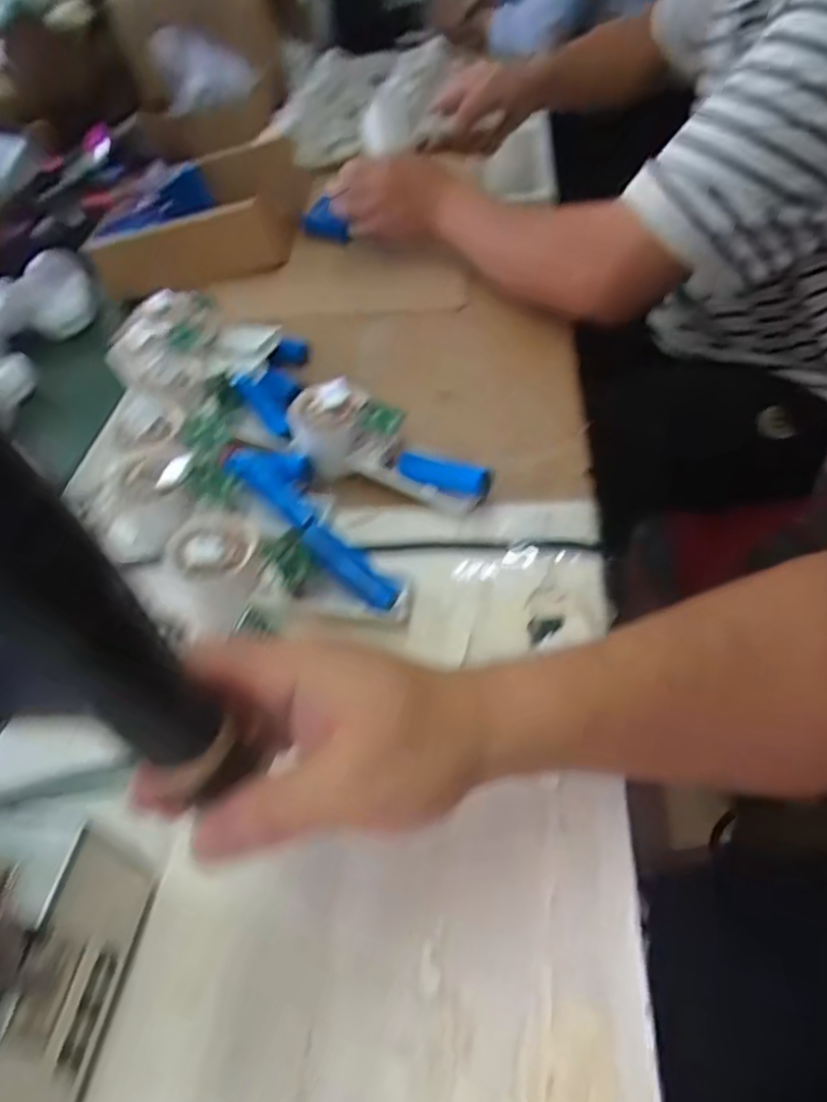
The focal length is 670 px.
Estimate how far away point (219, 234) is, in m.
0.832
